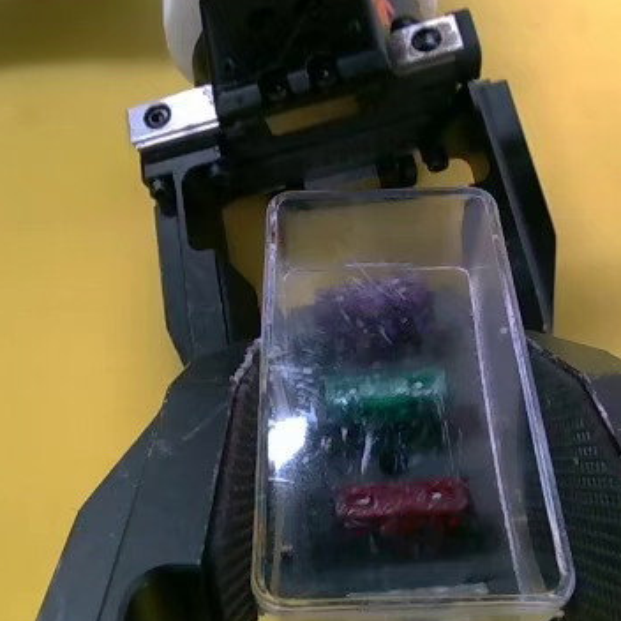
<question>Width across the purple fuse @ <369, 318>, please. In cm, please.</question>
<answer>around 1.8 cm</answer>
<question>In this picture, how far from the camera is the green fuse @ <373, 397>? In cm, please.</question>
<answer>around 9.9 cm</answer>
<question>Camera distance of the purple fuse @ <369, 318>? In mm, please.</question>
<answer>around 108 mm</answer>
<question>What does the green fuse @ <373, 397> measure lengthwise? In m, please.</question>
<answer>around 0.017 m</answer>
